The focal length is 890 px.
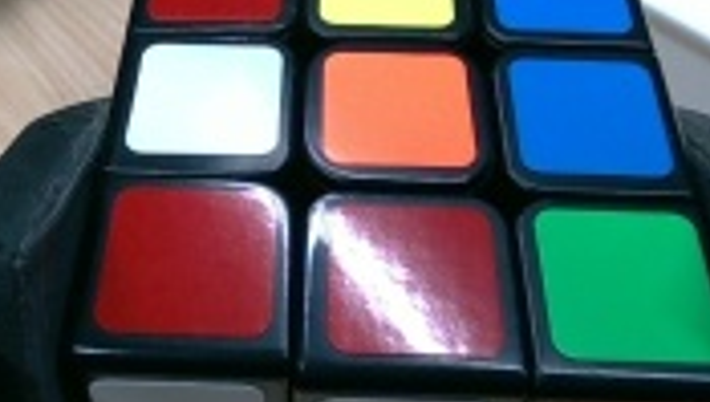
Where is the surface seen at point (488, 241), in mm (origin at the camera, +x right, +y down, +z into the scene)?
(12, 4, 83)

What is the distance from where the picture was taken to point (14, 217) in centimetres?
7.2

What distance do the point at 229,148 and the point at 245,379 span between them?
2.3 cm

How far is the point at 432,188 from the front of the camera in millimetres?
86

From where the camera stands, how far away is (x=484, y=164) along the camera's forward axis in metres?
0.09

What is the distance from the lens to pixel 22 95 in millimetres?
360

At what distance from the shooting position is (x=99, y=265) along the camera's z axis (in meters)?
0.08

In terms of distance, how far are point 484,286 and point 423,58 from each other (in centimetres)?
2.7

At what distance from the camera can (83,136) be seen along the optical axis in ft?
0.29

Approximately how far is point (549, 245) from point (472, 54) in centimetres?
2.4

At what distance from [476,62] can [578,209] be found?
0.067 feet

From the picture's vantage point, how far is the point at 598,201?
8.6 centimetres

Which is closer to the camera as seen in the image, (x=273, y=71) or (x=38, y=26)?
(x=273, y=71)

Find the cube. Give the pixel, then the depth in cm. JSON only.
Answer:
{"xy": [403, 188], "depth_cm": 8.6}

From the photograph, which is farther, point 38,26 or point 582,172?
point 38,26

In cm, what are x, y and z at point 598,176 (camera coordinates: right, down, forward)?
(2.4, -0.3, 8.7)

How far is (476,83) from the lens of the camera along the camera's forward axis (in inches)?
3.66
